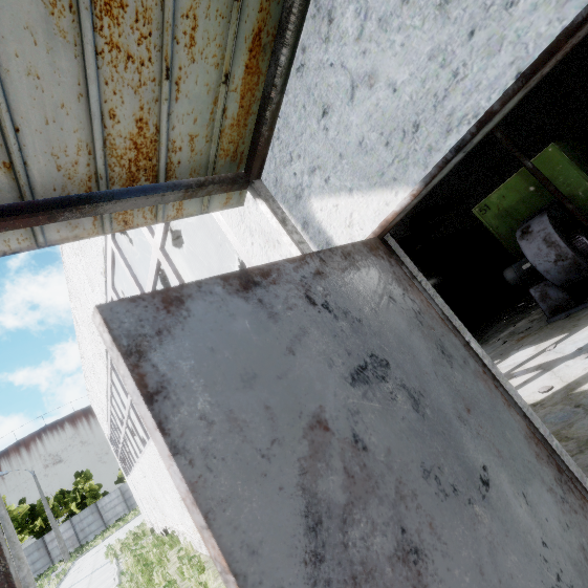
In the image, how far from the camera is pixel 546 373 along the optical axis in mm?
4975

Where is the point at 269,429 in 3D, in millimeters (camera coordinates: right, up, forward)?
(-50, -276, 681)

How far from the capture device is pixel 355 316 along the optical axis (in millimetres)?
1067

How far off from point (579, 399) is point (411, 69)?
4288mm

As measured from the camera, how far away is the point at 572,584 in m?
0.93

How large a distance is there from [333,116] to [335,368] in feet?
3.63

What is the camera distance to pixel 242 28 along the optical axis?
4.18 ft

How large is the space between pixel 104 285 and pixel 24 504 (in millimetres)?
54578

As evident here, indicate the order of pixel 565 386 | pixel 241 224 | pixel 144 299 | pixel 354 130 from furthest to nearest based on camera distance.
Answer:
pixel 565 386 → pixel 241 224 → pixel 354 130 → pixel 144 299

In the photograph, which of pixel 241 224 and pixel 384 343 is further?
pixel 241 224

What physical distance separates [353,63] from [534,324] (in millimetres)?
8480

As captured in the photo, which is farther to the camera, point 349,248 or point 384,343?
point 349,248

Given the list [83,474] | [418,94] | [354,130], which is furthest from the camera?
[83,474]

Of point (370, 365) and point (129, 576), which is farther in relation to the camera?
point (129, 576)

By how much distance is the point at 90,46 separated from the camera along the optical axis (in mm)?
1012

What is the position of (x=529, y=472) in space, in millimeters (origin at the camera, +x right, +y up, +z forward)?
(764, -579, 1117)

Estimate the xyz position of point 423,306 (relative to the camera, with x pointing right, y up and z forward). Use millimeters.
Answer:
(516, -51, 1360)

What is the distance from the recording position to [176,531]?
9646 millimetres

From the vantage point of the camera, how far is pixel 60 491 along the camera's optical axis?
46.6 m

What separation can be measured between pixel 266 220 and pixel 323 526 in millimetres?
1637

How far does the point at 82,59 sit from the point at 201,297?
0.89 meters

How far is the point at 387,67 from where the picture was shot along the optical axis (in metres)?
1.22

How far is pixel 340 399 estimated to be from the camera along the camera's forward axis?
833mm
